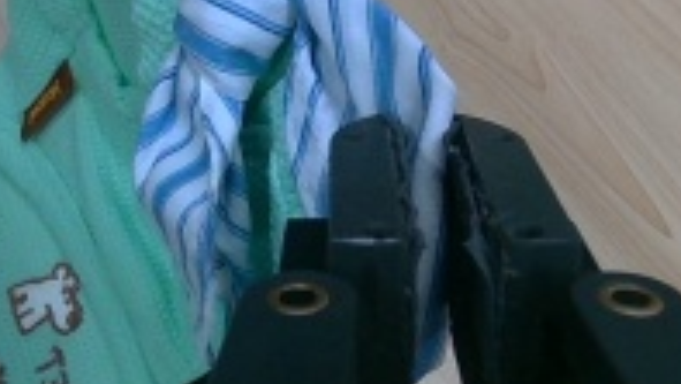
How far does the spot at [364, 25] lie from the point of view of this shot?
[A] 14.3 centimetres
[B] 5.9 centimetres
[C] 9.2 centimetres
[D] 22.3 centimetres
C
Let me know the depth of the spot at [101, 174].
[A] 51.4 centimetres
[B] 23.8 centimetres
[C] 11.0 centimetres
B
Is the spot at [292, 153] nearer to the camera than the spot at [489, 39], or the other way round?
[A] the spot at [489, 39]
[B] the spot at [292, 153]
B
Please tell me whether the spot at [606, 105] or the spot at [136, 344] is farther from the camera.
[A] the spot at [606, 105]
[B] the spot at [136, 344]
A
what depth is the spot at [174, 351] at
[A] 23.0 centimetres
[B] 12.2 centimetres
A
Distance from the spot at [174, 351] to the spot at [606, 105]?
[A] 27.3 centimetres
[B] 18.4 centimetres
B
